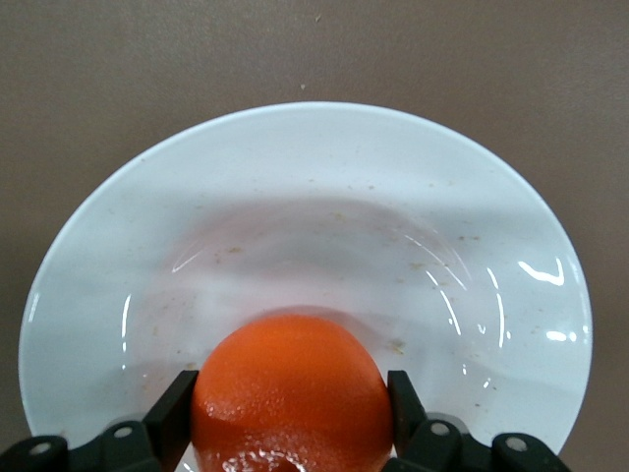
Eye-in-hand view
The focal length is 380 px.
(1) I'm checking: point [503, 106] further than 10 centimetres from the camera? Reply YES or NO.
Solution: YES
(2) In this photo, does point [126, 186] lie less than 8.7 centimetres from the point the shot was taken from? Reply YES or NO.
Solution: NO
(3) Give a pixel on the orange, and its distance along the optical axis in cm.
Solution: [292, 392], 11.7 centimetres
